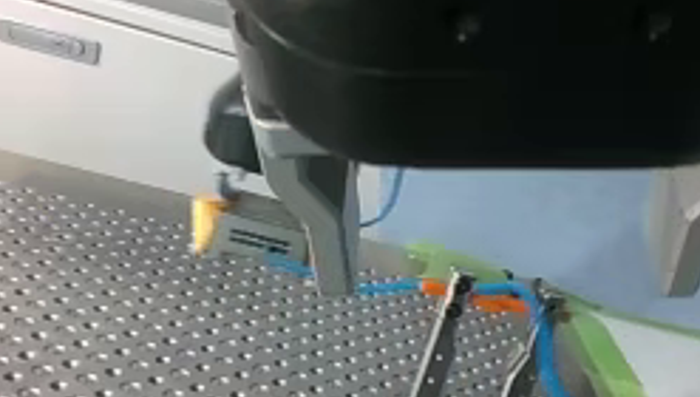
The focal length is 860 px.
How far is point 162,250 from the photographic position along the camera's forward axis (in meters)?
0.579

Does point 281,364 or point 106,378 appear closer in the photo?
point 106,378

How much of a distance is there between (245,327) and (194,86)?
658 millimetres

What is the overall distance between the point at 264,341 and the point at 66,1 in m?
0.716

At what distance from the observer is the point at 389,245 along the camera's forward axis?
0.695 metres

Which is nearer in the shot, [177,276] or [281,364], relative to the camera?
[281,364]

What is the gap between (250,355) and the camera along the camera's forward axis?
0.480m

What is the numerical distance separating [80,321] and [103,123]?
0.692 metres

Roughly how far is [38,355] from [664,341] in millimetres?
476

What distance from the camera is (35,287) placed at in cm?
49.4

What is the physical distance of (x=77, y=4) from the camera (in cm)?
107.9

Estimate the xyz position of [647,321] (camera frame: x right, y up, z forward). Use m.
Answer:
(0.254, -0.106, 0.714)

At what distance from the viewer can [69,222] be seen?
582 mm

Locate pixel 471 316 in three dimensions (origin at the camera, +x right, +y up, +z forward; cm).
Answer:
(8.7, -8.4, 61.0)

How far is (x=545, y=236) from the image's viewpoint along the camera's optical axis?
78.3cm

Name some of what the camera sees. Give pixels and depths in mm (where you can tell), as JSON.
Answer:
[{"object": "orange clip", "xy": [494, 304]}, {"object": "thin metal post", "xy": [435, 387], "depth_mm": 220}]

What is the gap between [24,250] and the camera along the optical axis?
0.529 metres

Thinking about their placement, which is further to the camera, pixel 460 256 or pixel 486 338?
pixel 460 256
